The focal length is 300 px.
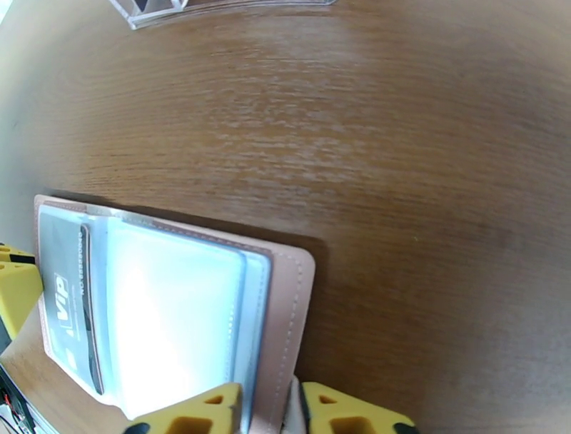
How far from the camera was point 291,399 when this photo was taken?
3.52 inches

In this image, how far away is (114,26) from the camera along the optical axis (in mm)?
105

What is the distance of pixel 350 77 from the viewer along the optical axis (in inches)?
3.15

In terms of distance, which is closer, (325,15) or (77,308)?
(325,15)

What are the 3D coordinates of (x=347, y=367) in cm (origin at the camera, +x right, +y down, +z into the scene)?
(2.2, 4.3, 9.0)

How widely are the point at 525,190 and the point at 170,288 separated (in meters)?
0.120

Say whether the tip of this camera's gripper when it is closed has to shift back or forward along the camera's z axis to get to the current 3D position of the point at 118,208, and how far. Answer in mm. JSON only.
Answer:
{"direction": "forward", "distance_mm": 21}

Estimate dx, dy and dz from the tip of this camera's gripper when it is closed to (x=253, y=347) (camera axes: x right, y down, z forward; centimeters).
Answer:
(-1.1, -1.3, 0.1)

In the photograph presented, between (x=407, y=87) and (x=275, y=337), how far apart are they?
0.087 meters

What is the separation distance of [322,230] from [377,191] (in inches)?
0.77

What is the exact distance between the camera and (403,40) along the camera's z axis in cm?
7.3

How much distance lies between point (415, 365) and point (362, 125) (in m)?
0.077

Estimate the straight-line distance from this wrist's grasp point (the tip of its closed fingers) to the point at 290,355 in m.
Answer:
0.011

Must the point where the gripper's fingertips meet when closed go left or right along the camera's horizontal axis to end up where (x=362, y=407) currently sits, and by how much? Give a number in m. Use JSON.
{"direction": "right", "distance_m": 0.020}

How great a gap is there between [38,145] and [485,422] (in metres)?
0.271

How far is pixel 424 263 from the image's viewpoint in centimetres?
8.0

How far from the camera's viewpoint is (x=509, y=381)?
7.3 centimetres

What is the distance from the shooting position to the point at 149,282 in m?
0.098

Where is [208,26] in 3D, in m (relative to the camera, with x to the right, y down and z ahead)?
(-0.028, -0.080, 0.091)

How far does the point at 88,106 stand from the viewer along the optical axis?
11.3 cm

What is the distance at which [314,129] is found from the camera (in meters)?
0.085

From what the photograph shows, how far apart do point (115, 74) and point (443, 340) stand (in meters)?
0.168

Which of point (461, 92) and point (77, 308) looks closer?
point (461, 92)

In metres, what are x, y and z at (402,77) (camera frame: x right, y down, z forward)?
(0.036, -0.047, 0.075)

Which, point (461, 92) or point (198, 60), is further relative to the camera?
point (198, 60)
